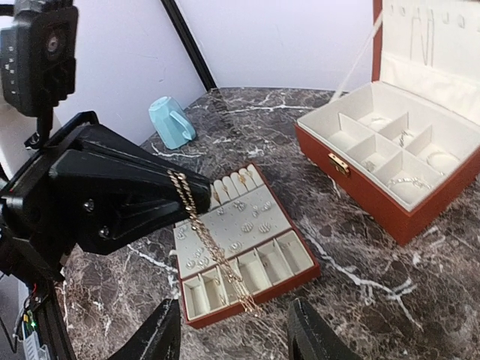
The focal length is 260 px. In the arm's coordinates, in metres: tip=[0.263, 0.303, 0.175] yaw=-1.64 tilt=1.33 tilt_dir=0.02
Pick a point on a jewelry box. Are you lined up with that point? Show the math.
Jewelry box: pixel (376, 157)
Where the gripper would land, going straight down: below the picture
Gap right in the picture: about 0.162 m
Gap up in the picture: about 0.238 m
Picture right, in the arm's axes = (cos(yaw), sin(yaw)) = (cos(-1.64), sin(-1.64)) = (-0.069, -0.998)
Picture up, in the arm's axes = (-sin(yaw), cos(yaw)) = (0.998, -0.069)
Move = gap right * picture right + gap up * picture up = 0.162 * (-0.069, -0.998) + 0.238 * (0.998, -0.069) = (0.226, -0.178) m
Goal = tip + move = (0.263, 0.303) + (0.226, -0.178) = (0.489, 0.125) m
Distance to move = sqrt(0.226^2 + (-0.178)^2) = 0.288 m
Lined up (within 0.02 m)? 0.288 >= 0.02, so no
